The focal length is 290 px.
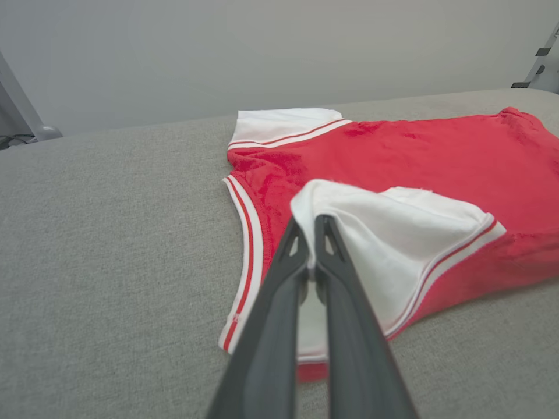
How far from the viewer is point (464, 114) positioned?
42.6 cm

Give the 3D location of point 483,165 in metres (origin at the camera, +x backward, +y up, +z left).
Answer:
(-0.322, 0.054, -0.247)

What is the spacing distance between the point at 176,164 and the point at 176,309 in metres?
0.170

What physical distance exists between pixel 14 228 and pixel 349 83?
0.640m

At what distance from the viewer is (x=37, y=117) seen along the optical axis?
23.47 inches

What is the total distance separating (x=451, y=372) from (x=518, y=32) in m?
0.838

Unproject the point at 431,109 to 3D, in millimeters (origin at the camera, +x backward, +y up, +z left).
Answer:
(-444, 166, -253)

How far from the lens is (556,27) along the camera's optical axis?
2.023ft

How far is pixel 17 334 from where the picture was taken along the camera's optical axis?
0.202 meters

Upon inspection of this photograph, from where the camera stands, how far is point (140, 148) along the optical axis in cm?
35.0

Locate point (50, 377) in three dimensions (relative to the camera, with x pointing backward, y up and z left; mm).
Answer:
(-185, -106, 144)

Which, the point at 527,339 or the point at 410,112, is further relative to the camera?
the point at 410,112

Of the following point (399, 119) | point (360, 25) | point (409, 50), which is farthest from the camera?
point (409, 50)

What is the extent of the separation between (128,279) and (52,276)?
6.2cm

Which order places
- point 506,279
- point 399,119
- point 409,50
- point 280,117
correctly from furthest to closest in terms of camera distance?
point 409,50 > point 399,119 > point 280,117 > point 506,279

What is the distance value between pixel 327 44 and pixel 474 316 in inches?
22.34

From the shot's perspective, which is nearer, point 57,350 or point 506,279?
point 57,350

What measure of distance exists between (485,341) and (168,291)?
0.239 metres

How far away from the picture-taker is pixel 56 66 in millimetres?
528

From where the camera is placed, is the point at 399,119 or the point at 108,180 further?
the point at 399,119

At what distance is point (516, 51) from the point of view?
0.650 meters

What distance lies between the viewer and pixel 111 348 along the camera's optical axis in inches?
7.72

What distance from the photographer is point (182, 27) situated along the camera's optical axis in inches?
20.21
